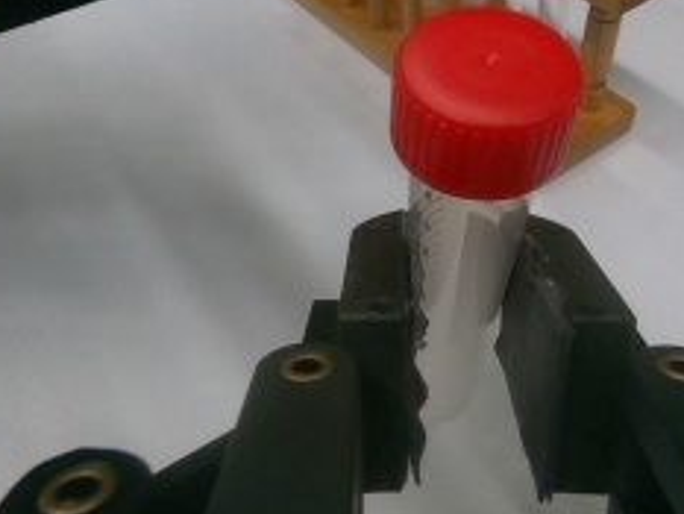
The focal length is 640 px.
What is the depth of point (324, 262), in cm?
27.2
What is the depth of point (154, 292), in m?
0.265
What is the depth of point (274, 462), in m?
0.056
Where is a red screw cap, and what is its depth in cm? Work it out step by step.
Location: (488, 69)
Edges: (487, 10), (487, 198)
Span in the image = 198 - 10 = 188 px
True span ~ 1.7 cm
Distance = focal length * true span / span in the image = 640 * 1.7 / 188 = 5.8 cm
